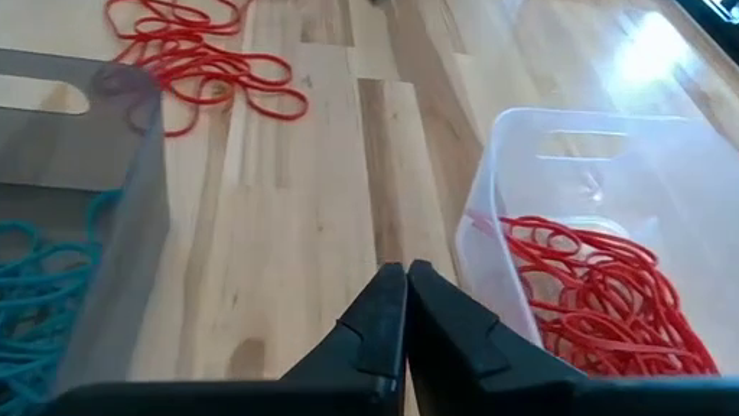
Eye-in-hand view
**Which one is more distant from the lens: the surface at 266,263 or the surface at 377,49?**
The surface at 377,49

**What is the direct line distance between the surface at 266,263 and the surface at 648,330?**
Roughly 19.2 centimetres

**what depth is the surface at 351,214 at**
Roughly 27.5 centimetres

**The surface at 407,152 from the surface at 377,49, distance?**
Roughly 11.8 centimetres

